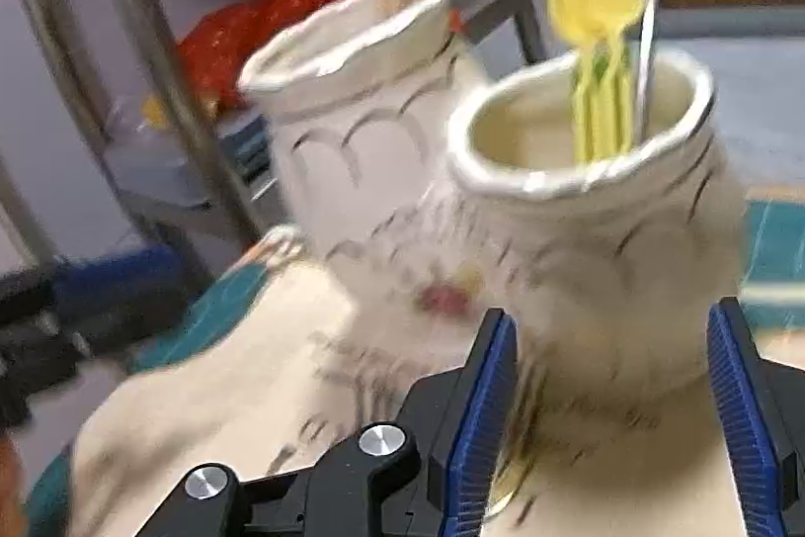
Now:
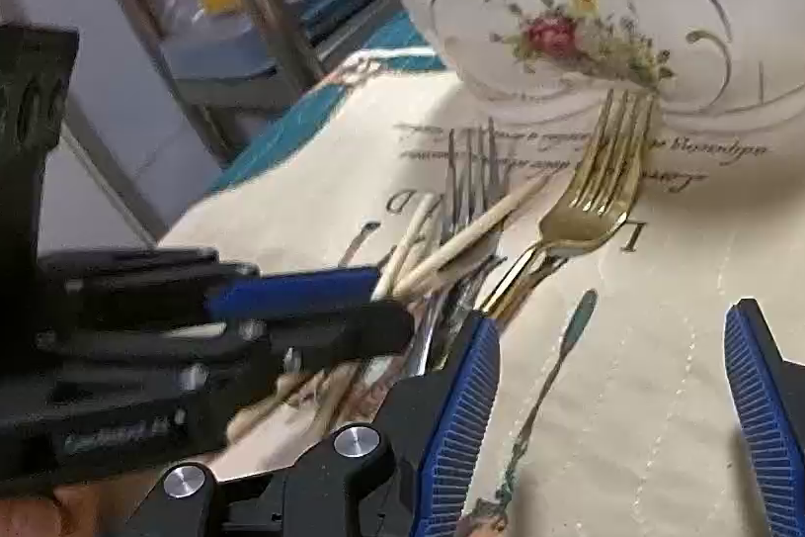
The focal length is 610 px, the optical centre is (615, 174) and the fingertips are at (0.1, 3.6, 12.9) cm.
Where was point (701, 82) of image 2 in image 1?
[591, 369]
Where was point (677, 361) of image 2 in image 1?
out of view
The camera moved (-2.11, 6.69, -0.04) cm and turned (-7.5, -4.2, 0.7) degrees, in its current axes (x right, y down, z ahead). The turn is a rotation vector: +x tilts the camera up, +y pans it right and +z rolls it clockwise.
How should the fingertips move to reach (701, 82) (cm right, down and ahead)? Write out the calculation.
Same point in image 1: (591, 369)
Lens distortion: small
Without the rotation = (591, 369) rotated by (7.5, 4.2, -0.7) degrees = (638, 284)
Disparity in y = 284 - 82 = 202 px
Pixels from centre = 284 - 174 = 110 px
Depth = (focal length × move down - pixels from centre × move ahead) / disparity = (610 × 6.69 - 110 × (-0.04)) / 202 = (4080.9 - (-4.4)) / 202 = 4085.3 / 202 = 20.2 cm
Right of the camera = (x - centre x) × depth / focal length = (701 - 615) × 20.2 / 610 = 2.8 cm
Down from the camera = (y - centre y) × depth / focal length = (82 - 174) × 20.2 / 610 = -3.0 cm
From the fingertips = (right, down, depth) - fingertips = (2.8, -3.0, 20.2) - (0.1, 3.6, 12.9) = (2.7, -6.6, 7.3) cm
If I closed now, would that point be between the fingertips? no
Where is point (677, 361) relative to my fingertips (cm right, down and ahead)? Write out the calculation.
Same point in image 1: out of view, so can't triangulate
Depth ≈ 15.3 cm
Right of the camera ≈ 1.6 cm
Down from the camera ≈ 4.9 cm
From the fingertips = (right, down, depth) - fingertips = (1.6, 4.9, 15.3) - (0.1, 3.6, 12.9) = (1.5, 1.3, 2.4) cm
If I closed now, would that point be between the fingertips? no
